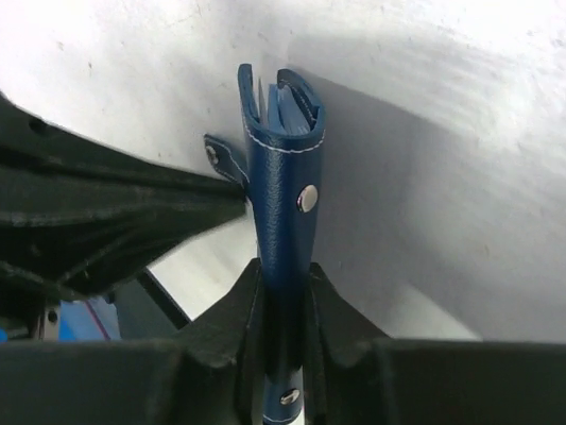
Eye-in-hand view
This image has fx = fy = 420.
From the camera's point of view, which is nearer: the spot at (7, 172) or the card holder located at (284, 176)? -> card holder located at (284, 176)
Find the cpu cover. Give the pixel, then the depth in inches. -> not in view
how far away is the spot at (41, 135) from the camera in this shot
Use inches. Just the number. -> 5.8
How far from the camera would you say the spot at (9, 9) is (inches)? Just the number. -> 15.4
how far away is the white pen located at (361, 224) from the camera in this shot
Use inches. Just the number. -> no white pen in view
